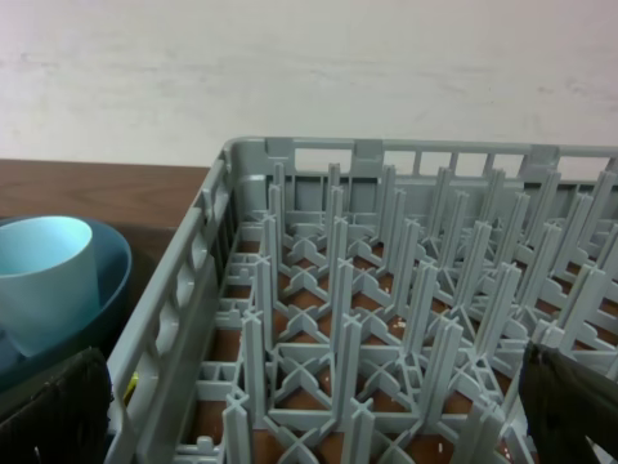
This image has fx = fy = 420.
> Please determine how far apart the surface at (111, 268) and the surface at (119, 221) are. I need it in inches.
Approx. 5.9 inches.
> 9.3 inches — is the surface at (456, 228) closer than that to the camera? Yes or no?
No.
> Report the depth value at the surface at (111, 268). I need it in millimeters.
Approx. 345 millimeters.
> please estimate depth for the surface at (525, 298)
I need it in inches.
Approx. 13.4 inches.
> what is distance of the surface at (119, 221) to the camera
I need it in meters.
Approx. 0.477 meters.
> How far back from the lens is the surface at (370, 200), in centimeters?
Approx. 44.7 centimeters.
